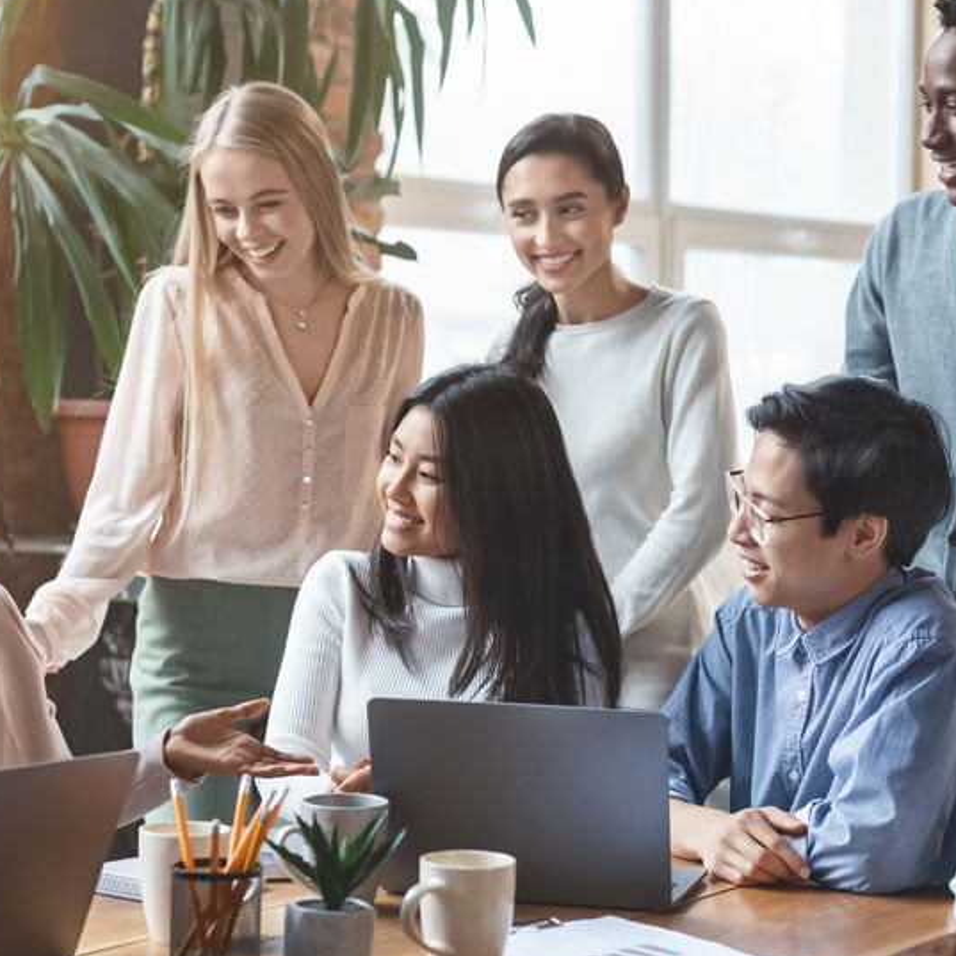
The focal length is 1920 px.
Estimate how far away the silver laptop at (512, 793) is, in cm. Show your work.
Edge pixels: (372, 788), (669, 803)
Real span ≈ 26.9 cm
Span in pixels = √((669 - 372)² + (803 - 788)²) = 297 px
Distance = focal length · real span / span in pixels = 1920 · 26.9 / 297 = 173.9 cm
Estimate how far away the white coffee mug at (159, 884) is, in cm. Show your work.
Edge pixels: (173, 822), (165, 949)
Real span ≈ 11.1 cm
Span in pixels = √((173 - 165)² + (949 - 822)²) = 127 px
Distance = focal length · real span / span in pixels = 1920 · 11.1 / 127 = 167.8 cm
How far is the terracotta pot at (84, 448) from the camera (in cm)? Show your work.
Edge pixels: (103, 397), (76, 513)
Real span ≈ 22.1 cm
Span in pixels = √((103 - 76)² + (513 - 397)²) = 119 px
Distance = focal length · real span / span in pixels = 1920 · 22.1 / 119 = 356.6 cm
